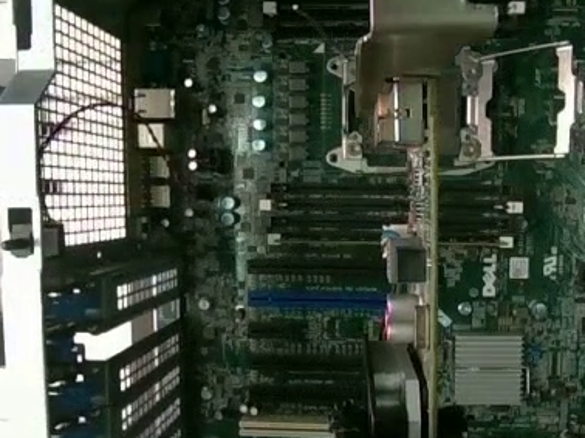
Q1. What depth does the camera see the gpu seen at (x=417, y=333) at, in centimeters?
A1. 15.0

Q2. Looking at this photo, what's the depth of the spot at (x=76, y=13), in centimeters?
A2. 30.6

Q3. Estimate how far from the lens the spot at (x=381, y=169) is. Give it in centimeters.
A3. 37.4

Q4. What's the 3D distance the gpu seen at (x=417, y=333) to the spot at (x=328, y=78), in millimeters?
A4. 256

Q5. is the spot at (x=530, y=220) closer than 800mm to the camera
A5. Yes.

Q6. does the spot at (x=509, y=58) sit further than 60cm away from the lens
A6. No.

